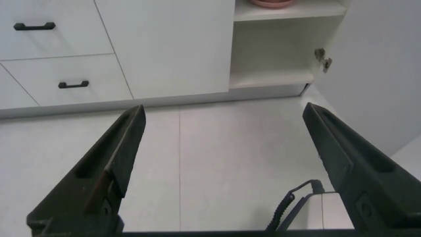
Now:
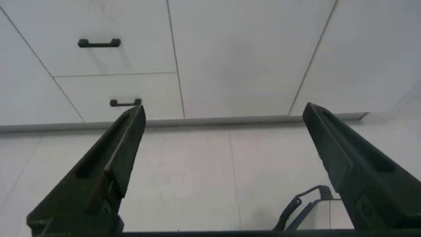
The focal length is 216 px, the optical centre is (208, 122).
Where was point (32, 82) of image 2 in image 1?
out of view
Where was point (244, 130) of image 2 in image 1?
[194, 111]
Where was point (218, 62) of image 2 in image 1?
[150, 42]
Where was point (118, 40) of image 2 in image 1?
[53, 23]
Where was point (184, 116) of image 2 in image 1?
[133, 97]
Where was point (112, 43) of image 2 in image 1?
[46, 26]
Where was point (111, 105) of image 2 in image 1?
[60, 87]
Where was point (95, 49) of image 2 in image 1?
[32, 32]
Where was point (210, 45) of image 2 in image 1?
[137, 25]
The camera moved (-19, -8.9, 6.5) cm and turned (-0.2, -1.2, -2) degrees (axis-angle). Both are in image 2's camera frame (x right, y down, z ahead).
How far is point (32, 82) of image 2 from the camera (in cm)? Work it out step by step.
In image 1: out of view, so can't triangulate
Estimated depth ≈ 63.3 cm
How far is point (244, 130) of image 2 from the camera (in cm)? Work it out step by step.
In image 1: (194, 111)
Lens distortion: small
With the camera's turn undone = (194, 111) rotated by (0.2, 1.2, 2) degrees = (199, 110)
Parallax in x = 199 − 244 = -45 px
Pixels from centre = 199 − 208 = -9 px
Depth = (focal length × move right − pixels from centre × move ahead) ÷ parallax = (216 × (-19) − (-9) × 6.5) ÷ (-45) = (-4104 − (-58.5)) ÷ (-45) = -4045.5 ÷ (-45) = 89.9 cm
